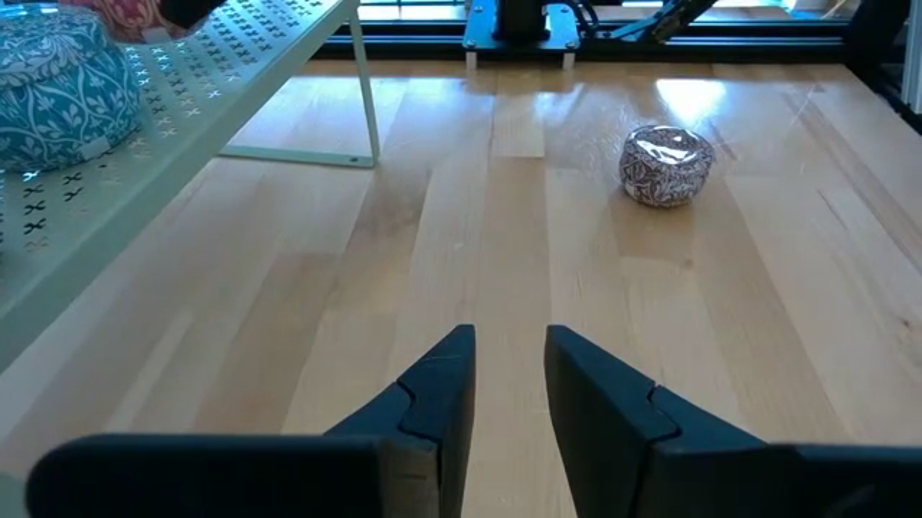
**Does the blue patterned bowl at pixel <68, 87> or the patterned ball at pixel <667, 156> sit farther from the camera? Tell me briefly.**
It's the patterned ball.

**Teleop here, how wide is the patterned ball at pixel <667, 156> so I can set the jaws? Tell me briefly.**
The patterned ball at pixel <667, 156>: about 6.0 centimetres.

